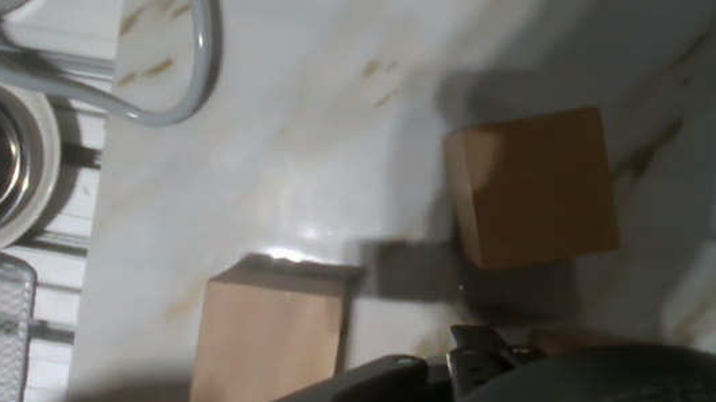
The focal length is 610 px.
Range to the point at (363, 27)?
31.1 cm.
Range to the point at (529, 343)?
31.2 cm.
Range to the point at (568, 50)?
31.1 cm.
